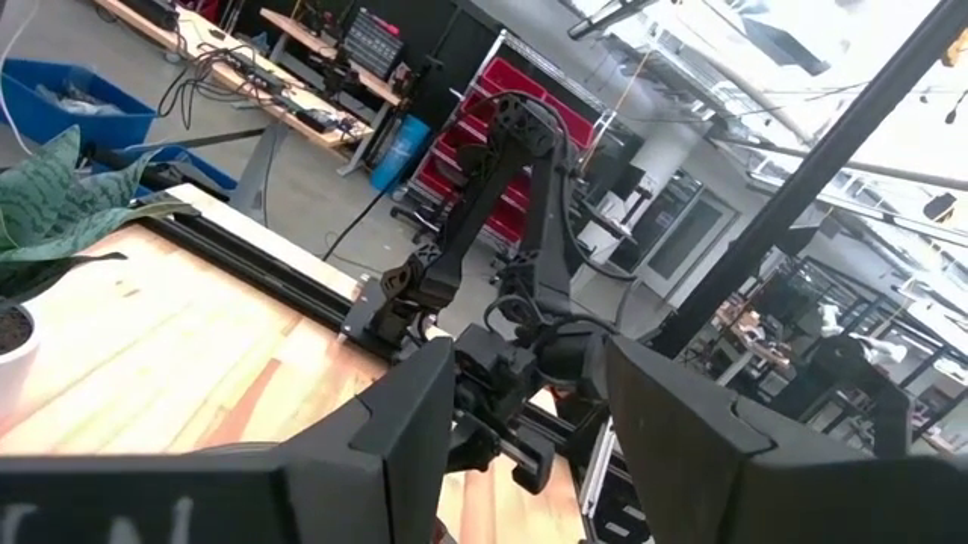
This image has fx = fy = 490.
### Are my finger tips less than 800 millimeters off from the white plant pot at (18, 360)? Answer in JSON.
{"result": true}

